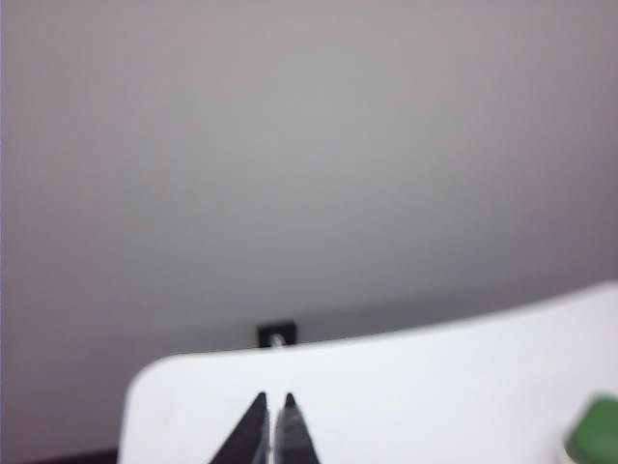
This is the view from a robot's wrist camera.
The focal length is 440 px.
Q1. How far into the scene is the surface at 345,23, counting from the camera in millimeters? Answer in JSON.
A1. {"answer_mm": 627}

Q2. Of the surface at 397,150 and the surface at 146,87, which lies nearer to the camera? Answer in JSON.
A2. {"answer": "surface at 146,87"}

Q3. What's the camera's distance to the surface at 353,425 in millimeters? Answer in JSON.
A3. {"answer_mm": 444}

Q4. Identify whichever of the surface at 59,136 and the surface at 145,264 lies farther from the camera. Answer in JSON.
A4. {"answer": "surface at 145,264"}

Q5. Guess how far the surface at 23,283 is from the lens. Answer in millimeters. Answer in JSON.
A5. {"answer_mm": 734}

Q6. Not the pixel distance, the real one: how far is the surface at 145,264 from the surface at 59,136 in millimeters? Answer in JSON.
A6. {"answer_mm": 245}

